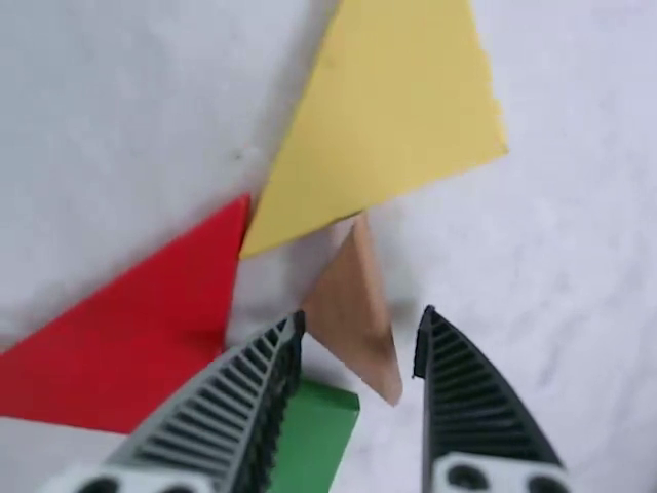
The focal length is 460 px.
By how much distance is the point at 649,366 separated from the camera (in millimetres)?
130

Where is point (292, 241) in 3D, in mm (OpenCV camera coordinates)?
(-9, -1, 113)

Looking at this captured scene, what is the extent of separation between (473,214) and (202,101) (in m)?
0.070

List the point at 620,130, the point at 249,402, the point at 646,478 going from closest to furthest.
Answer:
the point at 249,402, the point at 620,130, the point at 646,478

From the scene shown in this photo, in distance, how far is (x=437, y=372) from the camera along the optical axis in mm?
99

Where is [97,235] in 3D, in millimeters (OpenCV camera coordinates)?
(-55, -3, 111)

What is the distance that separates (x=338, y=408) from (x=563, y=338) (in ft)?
0.208

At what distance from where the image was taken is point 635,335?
0.417 ft

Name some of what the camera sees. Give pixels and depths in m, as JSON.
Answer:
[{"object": "red triangle", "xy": [123, 338], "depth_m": 0.108}, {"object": "small wood-coloured triangle", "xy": [355, 299], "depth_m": 0.110}, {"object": "yellow triangle", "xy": [400, 112], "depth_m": 0.099}]

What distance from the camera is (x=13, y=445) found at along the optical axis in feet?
0.410

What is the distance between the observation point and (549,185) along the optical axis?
11.4 centimetres

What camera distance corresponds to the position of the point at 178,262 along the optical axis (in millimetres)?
105

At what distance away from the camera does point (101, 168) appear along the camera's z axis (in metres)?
0.107

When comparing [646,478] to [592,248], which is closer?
[592,248]

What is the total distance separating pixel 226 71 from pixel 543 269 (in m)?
0.092

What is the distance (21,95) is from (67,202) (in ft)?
0.082

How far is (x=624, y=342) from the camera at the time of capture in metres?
0.127

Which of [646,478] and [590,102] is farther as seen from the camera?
[646,478]
